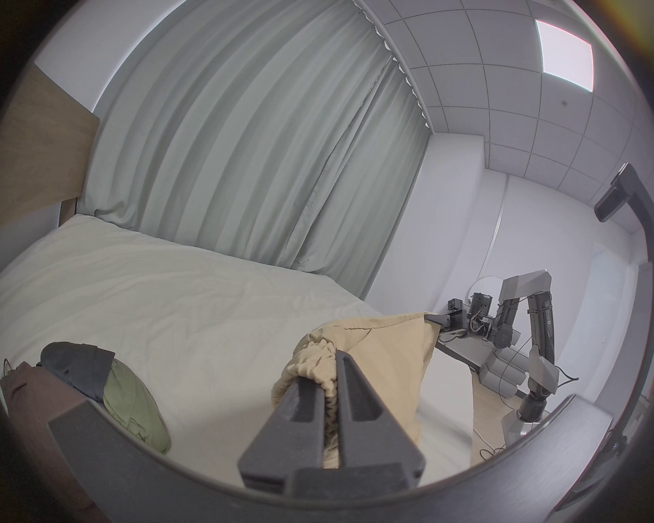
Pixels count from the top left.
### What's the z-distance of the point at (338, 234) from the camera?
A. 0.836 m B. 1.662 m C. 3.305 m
B. 1.662 m

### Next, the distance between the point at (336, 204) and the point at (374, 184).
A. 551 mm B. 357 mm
A. 551 mm

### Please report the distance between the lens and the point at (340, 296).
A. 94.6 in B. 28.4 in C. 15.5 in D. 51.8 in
D. 51.8 in

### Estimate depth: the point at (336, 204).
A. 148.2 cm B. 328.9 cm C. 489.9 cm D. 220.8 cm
A. 148.2 cm

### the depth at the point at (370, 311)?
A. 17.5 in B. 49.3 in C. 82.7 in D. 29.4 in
B. 49.3 in

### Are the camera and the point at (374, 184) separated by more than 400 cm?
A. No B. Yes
A. No

